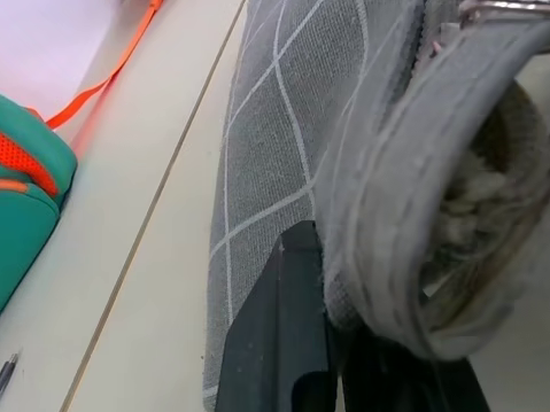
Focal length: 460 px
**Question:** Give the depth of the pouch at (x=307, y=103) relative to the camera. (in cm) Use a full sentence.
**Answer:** In this image, the depth of the pouch at (x=307, y=103) is roughly 11.5 centimetres.

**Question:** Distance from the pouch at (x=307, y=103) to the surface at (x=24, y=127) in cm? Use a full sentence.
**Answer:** The 3D distance between the surface at (x=24, y=127) and the pouch at (x=307, y=103) comes to 35.2 centimetres.

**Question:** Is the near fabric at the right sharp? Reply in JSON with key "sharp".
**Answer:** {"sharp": false}

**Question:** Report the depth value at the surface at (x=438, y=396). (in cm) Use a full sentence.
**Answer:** The surface at (x=438, y=396) appears at a camera distance of 5.8 centimetres.

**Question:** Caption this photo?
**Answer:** A grey fabric pouch with white lines is seen up close beside a black gripper on a pale surface.

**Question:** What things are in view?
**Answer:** Grey checked pouch, black gripper, teal and orange item, orange strap, pen tip, pale tabletop

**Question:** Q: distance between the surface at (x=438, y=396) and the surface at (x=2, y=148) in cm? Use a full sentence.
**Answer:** Going straight from the surface at (x=438, y=396) to the surface at (x=2, y=148) covers 40.5 centimetres.

